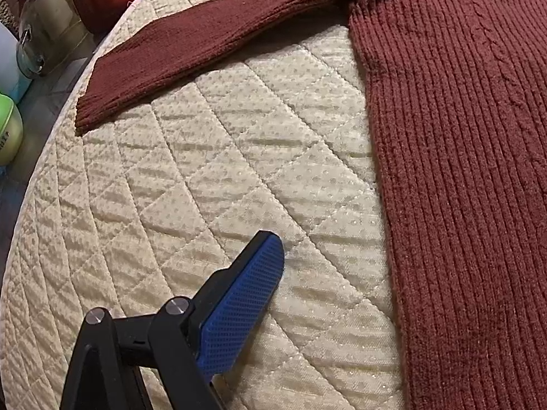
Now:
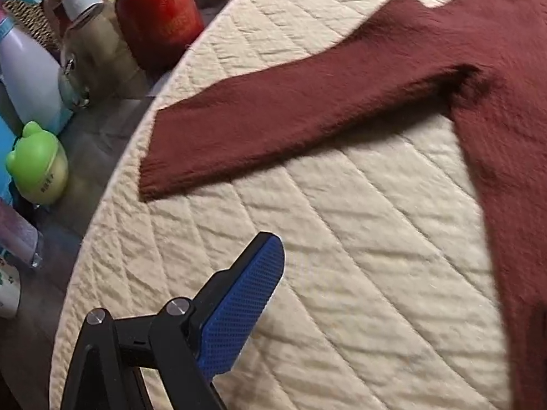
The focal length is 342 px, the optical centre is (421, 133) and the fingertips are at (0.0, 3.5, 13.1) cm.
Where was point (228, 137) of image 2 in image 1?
[151, 65]
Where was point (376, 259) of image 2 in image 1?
[260, 149]
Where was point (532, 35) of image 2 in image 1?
out of view
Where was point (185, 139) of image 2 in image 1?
[116, 75]
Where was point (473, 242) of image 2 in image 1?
[355, 128]
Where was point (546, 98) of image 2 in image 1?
[444, 2]
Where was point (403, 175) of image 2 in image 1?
[295, 75]
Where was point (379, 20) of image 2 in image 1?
out of view
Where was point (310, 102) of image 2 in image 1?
[222, 26]
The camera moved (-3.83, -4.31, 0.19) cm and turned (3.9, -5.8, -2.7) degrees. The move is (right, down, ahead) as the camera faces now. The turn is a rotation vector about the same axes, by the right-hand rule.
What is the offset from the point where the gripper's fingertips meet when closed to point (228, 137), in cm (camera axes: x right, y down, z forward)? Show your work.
In image 1: (151, 65)
Lens distortion: too large to triangulate
Depth ≈ 18.7 cm
Right of the camera ≈ -12.0 cm
Down from the camera ≈ 0.2 cm
From the fingertips = (right, down, depth) − fingertips = (-12.0, 0.2, 18.7) − (0.0, 3.5, 13.1) = (-12.0, -3.3, 5.6) cm
Would the fingertips close on that exact spot? no
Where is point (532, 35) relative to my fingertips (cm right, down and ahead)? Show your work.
In image 1: out of view, so can't triangulate
Depth ≈ 23.9 cm
Right of the camera ≈ 8.3 cm
Down from the camera ≈ -7.4 cm
From the fingertips = (right, down, depth) − fingertips = (8.3, -7.4, 23.9) − (0.0, 3.5, 13.1) = (8.3, -10.9, 10.8) cm
Would the fingertips close on that exact spot? no
